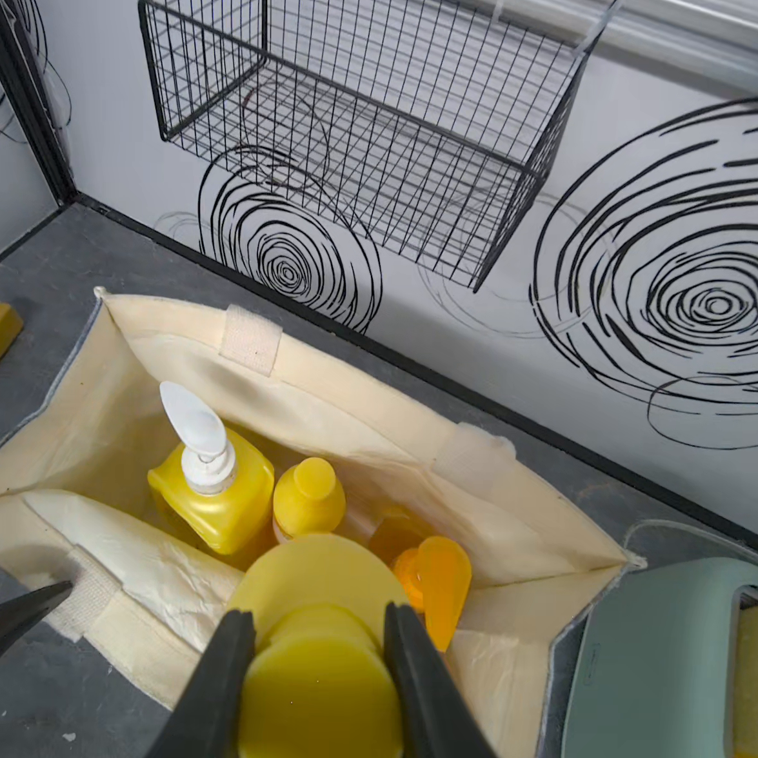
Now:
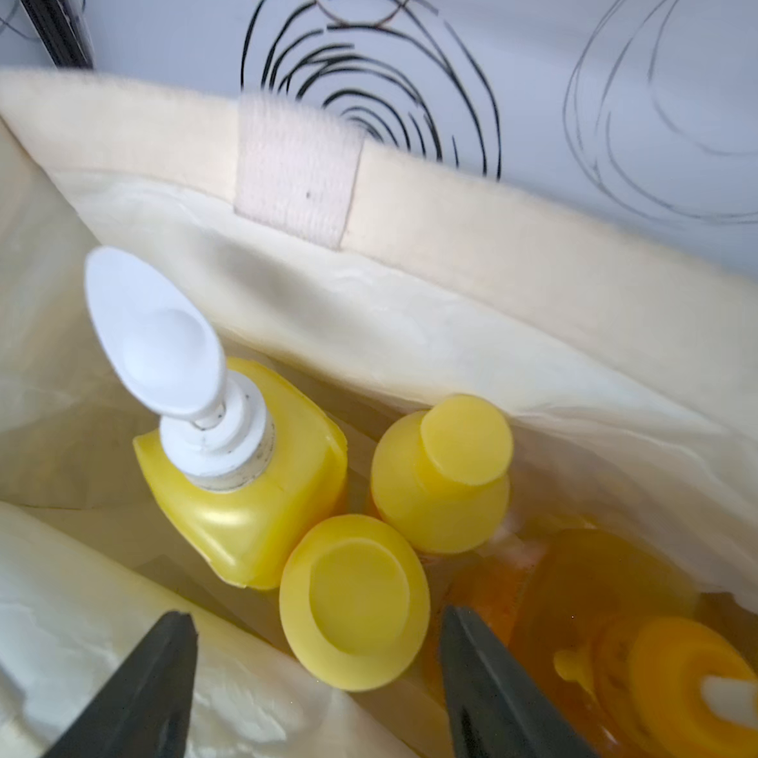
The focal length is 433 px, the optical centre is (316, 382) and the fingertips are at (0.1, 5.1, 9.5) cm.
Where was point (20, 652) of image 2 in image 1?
[116, 561]
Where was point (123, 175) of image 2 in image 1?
[162, 332]
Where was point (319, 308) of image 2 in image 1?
[260, 400]
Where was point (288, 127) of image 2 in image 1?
[248, 324]
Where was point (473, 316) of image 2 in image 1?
[328, 410]
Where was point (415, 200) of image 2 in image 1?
[303, 359]
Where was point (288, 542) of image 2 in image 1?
[242, 522]
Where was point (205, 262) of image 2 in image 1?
[200, 373]
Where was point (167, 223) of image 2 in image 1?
[180, 352]
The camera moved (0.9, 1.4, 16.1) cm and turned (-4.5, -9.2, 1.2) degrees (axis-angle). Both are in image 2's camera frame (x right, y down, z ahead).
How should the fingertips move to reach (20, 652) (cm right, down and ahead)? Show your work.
Match in image 1: (116, 561)
Lens distortion: small
Corrected for the turn = (116, 561) rotated by (4.5, 9.2, -1.2) degrees = (202, 517)
Parallax in x = 202 - 20 = 182 px
Pixels from centre = 202 - 316 = -114 px
Depth = (focal length × move right - pixels from centre × move ahead) / parallax = (433 × 0.9 - (-114) × 16.1) / 182 = (389.7 - (-1835.4)) / 182 = 2225.1 / 182 = 12.2 cm
Right of the camera ≈ -8.3 cm
Down from the camera ≈ 7.1 cm
From the fingertips = (right, down, depth) - fingertips = (-8.3, 7.1, 12.2) - (0.1, 5.1, 9.5) = (-8.4, 2.0, 2.7) cm
Between the fingers? no
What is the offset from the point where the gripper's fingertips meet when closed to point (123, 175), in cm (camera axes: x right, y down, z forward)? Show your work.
Match in image 1: (162, 332)
Lens distortion: small
Corrected for the turn = (162, 332) rotated by (4.5, 9.2, -1.2) degrees = (234, 302)
Parallax in y = 302 - 175 = 127 px
Pixels from centre = 302 - 382 = -80 px
Depth = (focal length × move down - pixels from centre × move ahead) / parallax = (433 × 1.4 - (-80) × 16.1) / 127 = (606.2 - (-1288)) / 127 = 1894.2 / 127 = 14.9 cm
Right of the camera ≈ -6.7 cm
Down from the camera ≈ -6.7 cm
From the fingertips = (right, down, depth) - fingertips = (-6.7, -6.7, 14.9) - (0.1, 5.1, 9.5) = (-6.8, -11.8, 5.4) cm
Between the fingers? no
